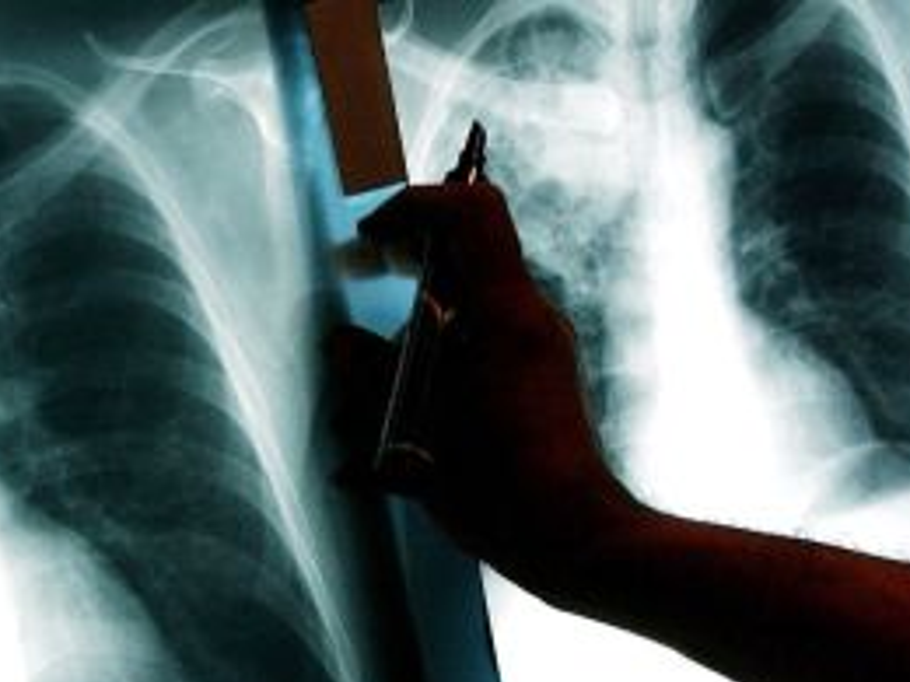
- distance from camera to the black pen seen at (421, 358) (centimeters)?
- 87.7 centimeters.
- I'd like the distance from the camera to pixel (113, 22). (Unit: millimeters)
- 961 millimeters.
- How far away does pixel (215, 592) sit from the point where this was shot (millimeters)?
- 973 millimeters.
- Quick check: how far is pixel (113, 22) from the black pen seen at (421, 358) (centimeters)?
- 20.0 centimeters.
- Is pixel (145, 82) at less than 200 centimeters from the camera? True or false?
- True.
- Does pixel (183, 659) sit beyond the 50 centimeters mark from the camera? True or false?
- True.
